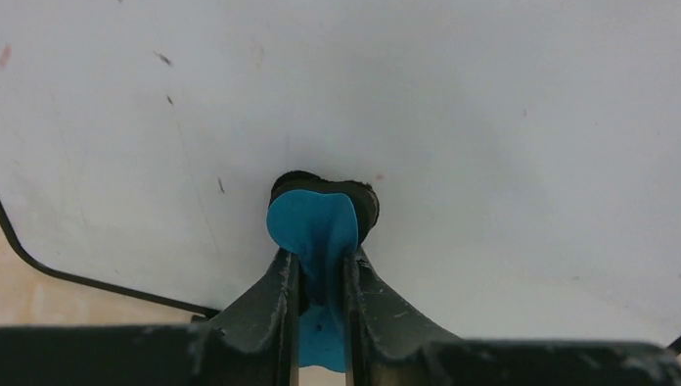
**Report the depth value at the blue eraser at (313, 225).
Options: 12.6 cm | 26.5 cm**
12.6 cm

**From this vantage point, how far off is pixel (341, 154)?
Options: 14.5 cm | 30.7 cm**
14.5 cm

**Estimate, in the real 3D scene, the distance from the blue eraser at (313, 225) to pixel (260, 89).
Options: 1.6 cm | 4.7 cm | 2.8 cm**
4.7 cm

**So how far away from us is pixel (374, 55) in this picture?
Options: 18.8 cm | 8.2 cm | 12.4 cm | 5.4 cm**
12.4 cm

**Pixel (260, 89) and pixel (372, 311): which is further from the camera?
Options: pixel (260, 89) | pixel (372, 311)**
pixel (260, 89)

**Which one is closer up, pixel (291, 240) or pixel (521, 208)?
Options: pixel (291, 240) | pixel (521, 208)**
pixel (291, 240)

